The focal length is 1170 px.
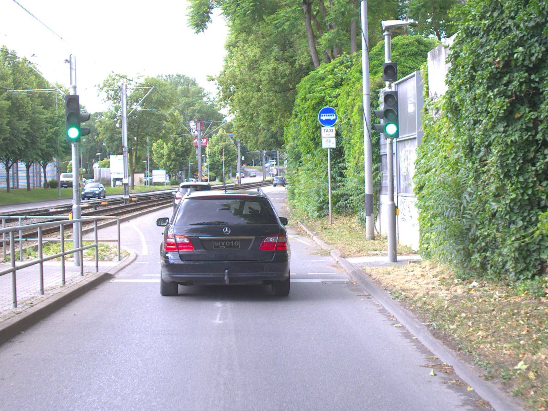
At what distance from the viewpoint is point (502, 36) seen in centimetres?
1346

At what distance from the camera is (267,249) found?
14856 mm

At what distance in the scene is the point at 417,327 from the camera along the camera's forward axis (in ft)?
41.5

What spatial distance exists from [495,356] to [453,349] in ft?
2.88

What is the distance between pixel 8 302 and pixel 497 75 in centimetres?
649

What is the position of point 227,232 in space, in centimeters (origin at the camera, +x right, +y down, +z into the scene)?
(-59, 34, 1486)

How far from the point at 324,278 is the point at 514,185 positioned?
6883 millimetres

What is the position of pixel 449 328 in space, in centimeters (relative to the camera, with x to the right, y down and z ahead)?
(174, 121, 1167)

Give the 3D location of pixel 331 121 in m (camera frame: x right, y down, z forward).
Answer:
(1.74, -2.52, 35.48)

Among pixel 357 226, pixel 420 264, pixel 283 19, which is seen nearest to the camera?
pixel 420 264

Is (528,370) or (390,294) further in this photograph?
(390,294)

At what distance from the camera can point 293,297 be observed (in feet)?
51.6

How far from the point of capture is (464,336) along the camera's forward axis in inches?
437

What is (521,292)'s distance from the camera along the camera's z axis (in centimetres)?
1334

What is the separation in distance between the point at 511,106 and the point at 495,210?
1.44 meters

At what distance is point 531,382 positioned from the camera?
8.54 m

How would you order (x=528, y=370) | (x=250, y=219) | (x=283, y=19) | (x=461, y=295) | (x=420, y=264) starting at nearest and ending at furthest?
(x=528, y=370)
(x=461, y=295)
(x=250, y=219)
(x=420, y=264)
(x=283, y=19)

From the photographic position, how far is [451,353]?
1040 cm

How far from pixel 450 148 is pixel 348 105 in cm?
1374

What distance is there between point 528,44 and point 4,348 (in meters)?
6.63

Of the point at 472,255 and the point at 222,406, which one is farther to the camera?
the point at 472,255

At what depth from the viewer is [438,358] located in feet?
35.6

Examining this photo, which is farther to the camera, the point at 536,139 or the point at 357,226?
the point at 357,226
